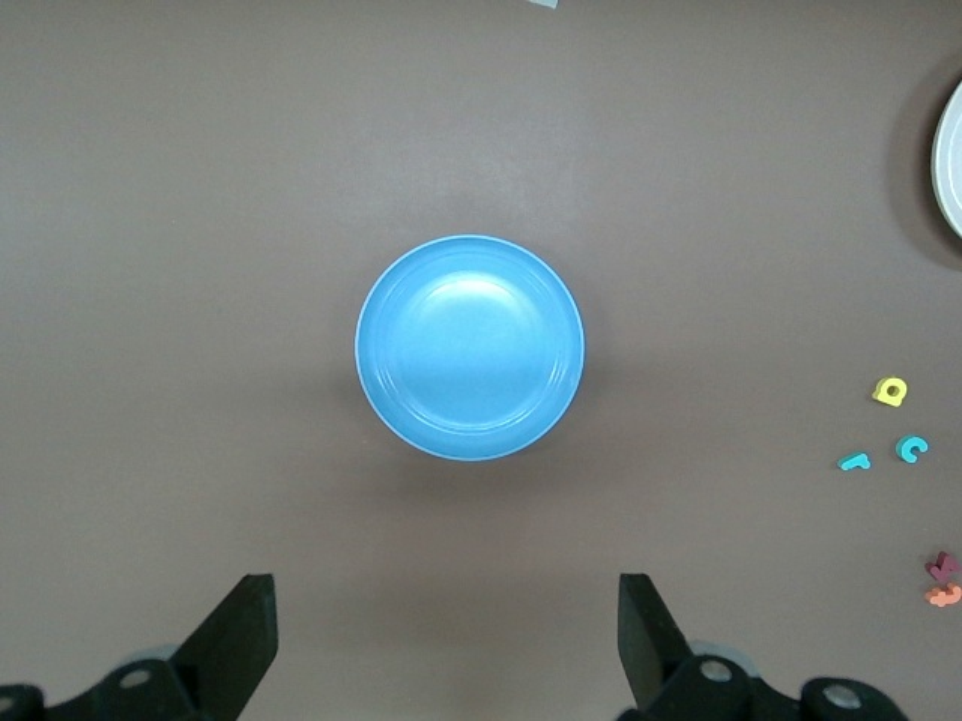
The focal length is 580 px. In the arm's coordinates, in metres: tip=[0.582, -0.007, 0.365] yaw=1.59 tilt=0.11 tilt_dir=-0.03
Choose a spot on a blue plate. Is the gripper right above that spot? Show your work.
Blue plate: at (469, 344)
Spot straight below the gripper: (476, 356)
Gap right in the image ≈ -0.006 m
Gap up in the image ≈ 0.010 m
Image right, in the arm's axes = (cos(yaw), sin(yaw)) = (cos(1.59), sin(1.59)) = (-0.019, 1.000)
Image up, in the arm's axes = (-sin(yaw), cos(yaw)) = (-1.000, -0.019)
Move = gap right · image right + gap up · image up = -0.006 · (-0.019, 1.000) + 0.010 · (-1.000, -0.019) = (-0.010, -0.006) m
New position = tip + move = (0.582, -0.007) + (-0.010, -0.006) = (0.572, -0.013) m
Length of the move = √((-0.010)² + (-0.006)²) = 0.012 m
Lined up (within 0.02 m)? 0.012 < 0.02, so yes
